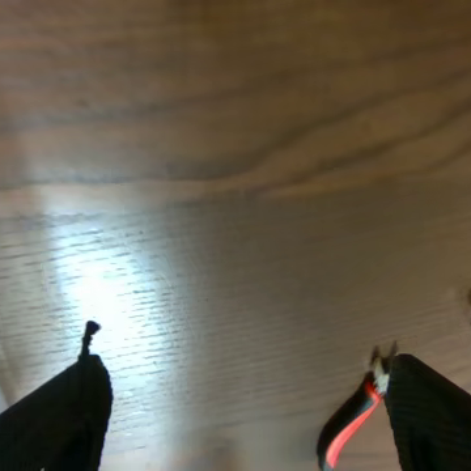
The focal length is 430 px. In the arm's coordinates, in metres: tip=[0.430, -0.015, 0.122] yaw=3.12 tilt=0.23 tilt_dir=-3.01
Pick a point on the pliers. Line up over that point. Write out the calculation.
Pliers: pixel (359, 406)
Where the gripper would land: (188, 205)
Offset right in the picture ~ 0.109 m
Offset up in the picture ~ -0.154 m
Picture right, in the arm's axes = (cos(yaw), sin(yaw)) = (cos(3.12), sin(3.12)) = (-1.000, 0.022)
Picture up, in the arm's axes = (-sin(yaw), cos(yaw)) = (-0.022, -1.000)
Move = offset right * picture right + offset up * picture up = 0.109 * (-1.000, 0.022) + (-0.154) * (-0.022, -1.000) = (-0.106, 0.156) m
Goal = tip + move = (0.430, -0.015) + (-0.106, 0.156) = (0.324, 0.141) m
Length of the move = sqrt((-0.106)**2 + 0.156**2) = 0.189 m
Lined up to begin with (within 0.02 m)? 0.189 >= 0.02, so no
